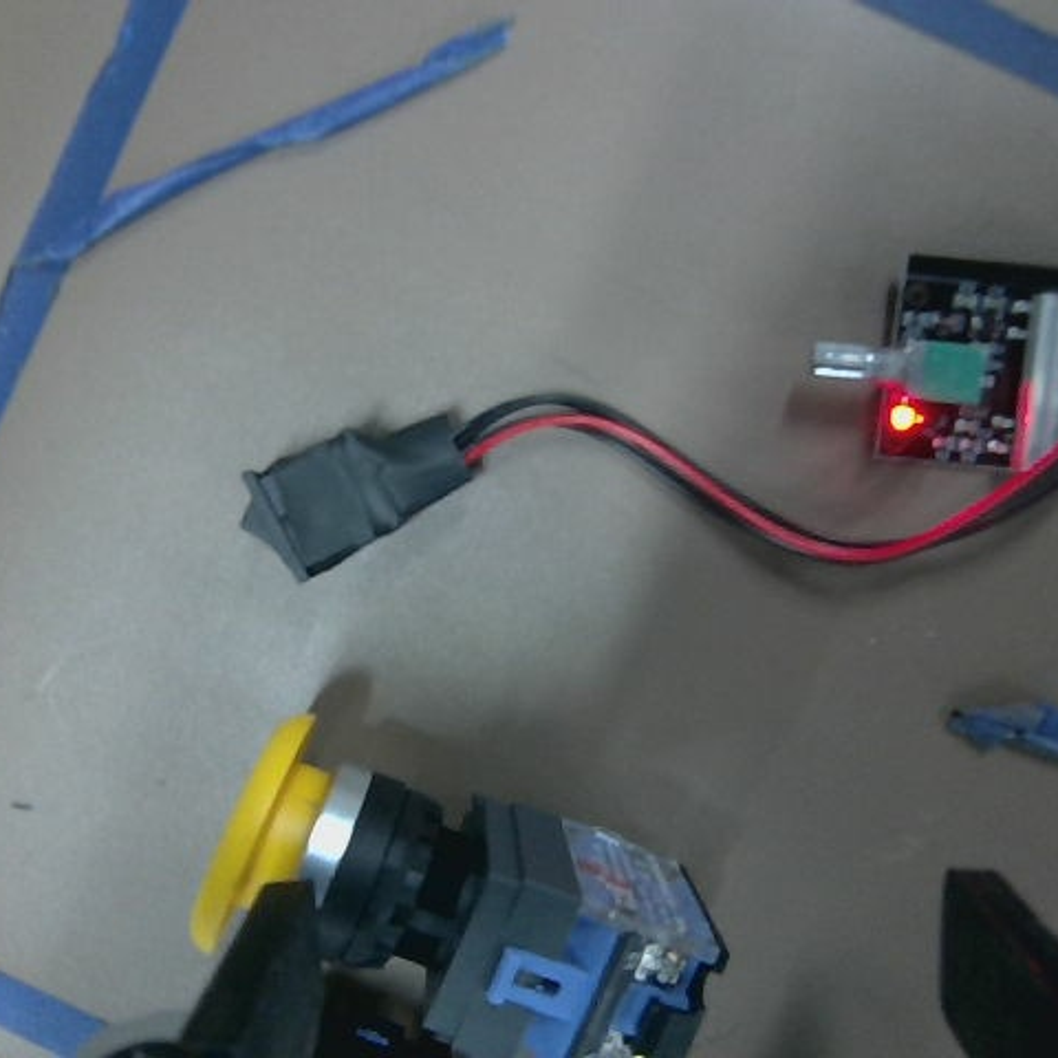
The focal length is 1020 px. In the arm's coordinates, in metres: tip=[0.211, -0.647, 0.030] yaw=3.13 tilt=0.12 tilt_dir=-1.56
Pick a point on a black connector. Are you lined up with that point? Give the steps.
Black connector: at (331, 497)
Where the gripper would land: (621, 899)
Offset right in the image ≈ -0.047 m
Offset up in the image ≈ 0.064 m
Image right, in the arm's axes = (cos(yaw), sin(yaw)) = (cos(3.13), sin(3.13)) = (-1.000, 0.012)
Image up, in the arm's axes = (-sin(yaw), cos(yaw)) = (-0.012, -1.000)
Move = offset right × image right + offset up × image up = -0.047 × (-1.000, 0.012) + 0.064 × (-0.012, -1.000) = (0.046, -0.065) m
Goal = tip + move = (0.211, -0.647) + (0.046, -0.065) = (0.257, -0.712) m
Length of the move = √(0.046² + (-0.065)²) = 0.080 m
Lined up (within 0.02 m)? 0.080 ≥ 0.02, so no
